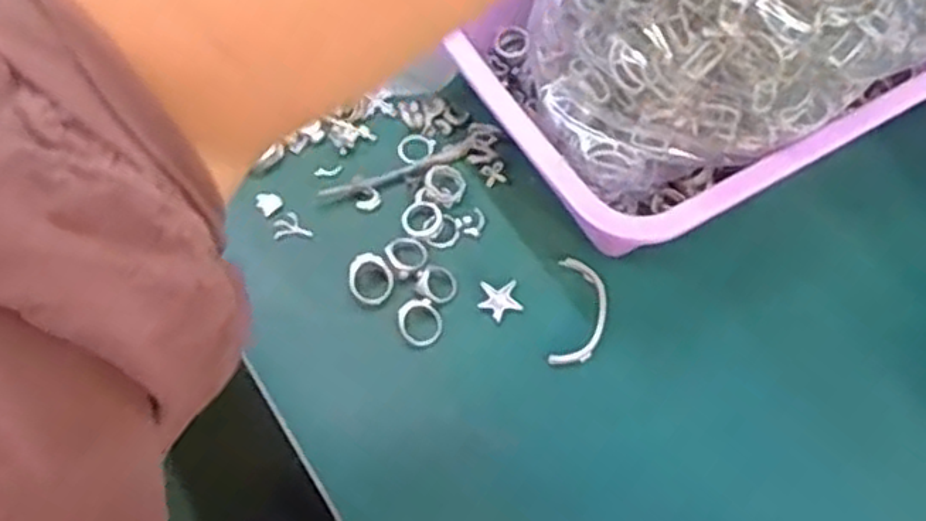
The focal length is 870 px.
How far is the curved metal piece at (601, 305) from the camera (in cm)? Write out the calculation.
Opposite edges: (576, 259), (564, 365)
True size ≈ 6.0 cm
Apparent size = √((576 − 564)² + (365 − 259)²) = 107 px
Distance = focal length × true size ÷ apparent size = 870 × 6.0 ÷ 107 = 48.8 cm
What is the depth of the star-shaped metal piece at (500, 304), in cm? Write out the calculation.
Opposite edges: (476, 306), (523, 306)
True size ≈ 2.6 cm
Apparent size = 523 − 476 = 47 px
Distance = focal length × true size ÷ apparent size = 870 × 2.6 ÷ 47 = 48.1 cm
